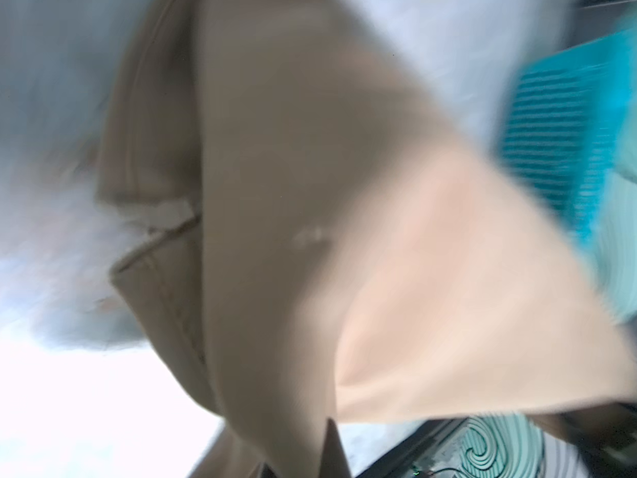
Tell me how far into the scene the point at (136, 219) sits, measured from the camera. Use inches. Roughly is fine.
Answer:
6
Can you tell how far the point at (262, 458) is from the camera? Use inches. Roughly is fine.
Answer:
3
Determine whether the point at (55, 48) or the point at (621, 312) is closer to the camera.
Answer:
point at (55, 48)
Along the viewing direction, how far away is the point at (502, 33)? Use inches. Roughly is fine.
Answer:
14
